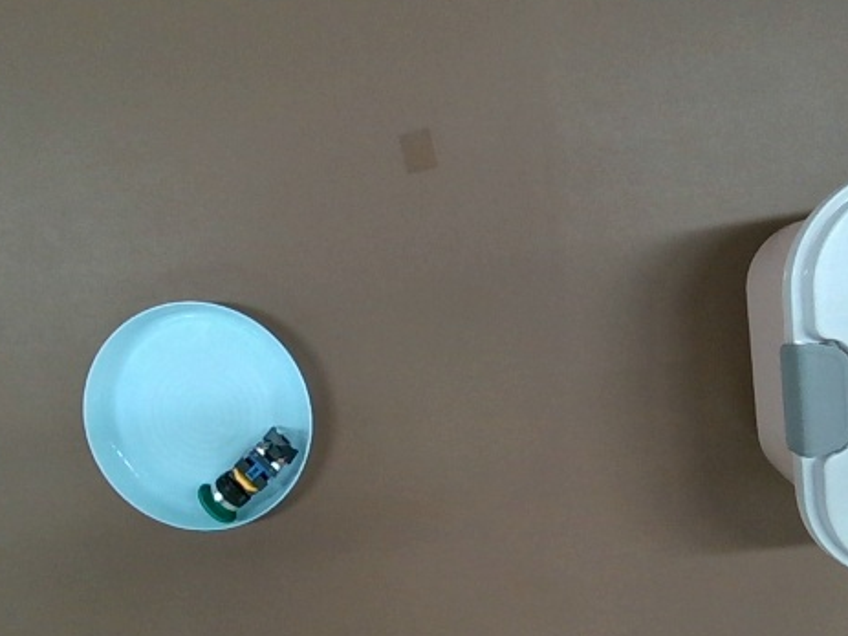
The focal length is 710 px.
Operator: How wide must the gripper open to fit around the light blue plate? Reply in plain English.
Robot: Around 7.3 inches across.
Operator: Tell me how far into the scene the light blue plate sits, measured from the camera. Reply in plain English.
Robot: Roughly 22.5 inches from the viewpoint.
